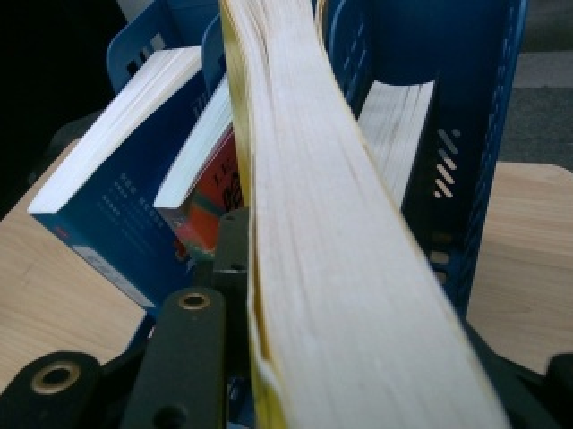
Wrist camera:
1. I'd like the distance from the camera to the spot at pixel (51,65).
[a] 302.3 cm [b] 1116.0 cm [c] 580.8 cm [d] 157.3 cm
[d] 157.3 cm
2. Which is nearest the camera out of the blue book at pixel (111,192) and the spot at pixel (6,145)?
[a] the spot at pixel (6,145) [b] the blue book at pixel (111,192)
[b] the blue book at pixel (111,192)
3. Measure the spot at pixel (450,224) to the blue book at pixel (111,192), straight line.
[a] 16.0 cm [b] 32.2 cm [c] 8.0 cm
[b] 32.2 cm
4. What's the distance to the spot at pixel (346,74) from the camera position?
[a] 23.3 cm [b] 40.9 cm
[a] 23.3 cm
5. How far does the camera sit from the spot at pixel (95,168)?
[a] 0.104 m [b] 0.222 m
[b] 0.222 m
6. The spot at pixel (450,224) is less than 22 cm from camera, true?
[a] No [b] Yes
[a] No
